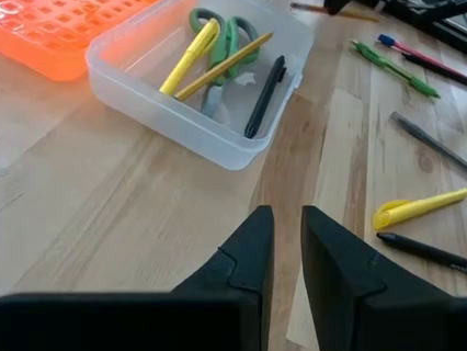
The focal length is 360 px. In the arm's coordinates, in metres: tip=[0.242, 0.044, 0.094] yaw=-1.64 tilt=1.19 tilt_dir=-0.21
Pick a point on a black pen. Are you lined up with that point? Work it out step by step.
Black pen: pixel (265, 93)
Going straight down, the gripper lands at: (211, 343)
Gap right in the image ≈ 0.024 m
Gap up in the image ≈ 0.207 m
Image right, in the arm's axes = (cos(yaw), sin(yaw)) = (cos(-1.64), sin(-1.64)) = (-0.069, -0.998)
Image up, in the arm's axes = (-sin(yaw), cos(yaw)) = (0.998, -0.069)
Move = gap right × image right + gap up × image up = 0.024 × (-0.069, -0.998) + 0.207 × (0.998, -0.069) = (0.205, -0.038) m
Goal = tip + move = (0.242, 0.044) + (0.205, -0.038) = (0.447, 0.006) m
Distance to move = √(0.205² + (-0.038)²) = 0.208 m
Lined up (within 0.02 m)? 0.208 ≥ 0.02, so no
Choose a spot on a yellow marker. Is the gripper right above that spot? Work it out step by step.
Yellow marker: pixel (184, 56)
Going straight down, the gripper lands at: (211, 343)
Gap right in the image ≈ -0.052 m
Gap up in the image ≈ 0.208 m
Image right, in the arm's axes = (cos(yaw), sin(yaw)) = (cos(-1.64), sin(-1.64)) = (-0.069, -0.998)
Image up, in the arm's axes = (-sin(yaw), cos(yaw)) = (0.998, -0.069)
Move = gap right × image right + gap up × image up = -0.052 × (-0.069, -0.998) + 0.208 × (0.998, -0.069) = (0.211, 0.038) m
Goal = tip + move = (0.242, 0.044) + (0.211, 0.038) = (0.453, 0.082) m
Distance to move = √(0.211² + 0.038²) = 0.214 m
Lined up (within 0.02 m)? 0.214 ≥ 0.02, so no
